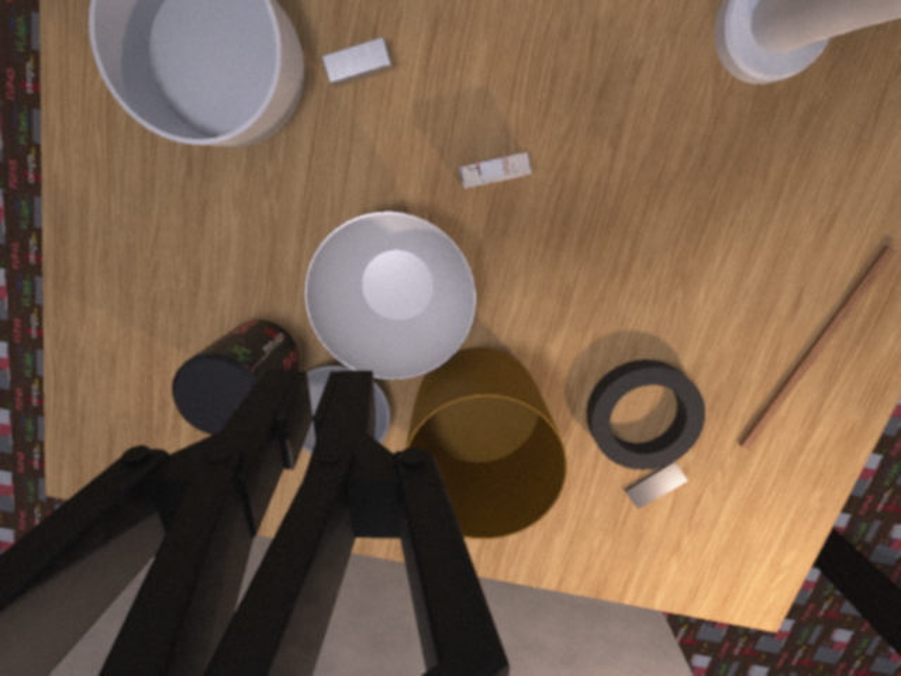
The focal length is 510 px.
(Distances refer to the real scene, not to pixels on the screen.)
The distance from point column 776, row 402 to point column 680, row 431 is 10.5 cm.
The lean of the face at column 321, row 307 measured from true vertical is 24°.
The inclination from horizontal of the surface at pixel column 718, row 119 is 0°.
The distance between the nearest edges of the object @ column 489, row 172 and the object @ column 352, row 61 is 9.8 cm.
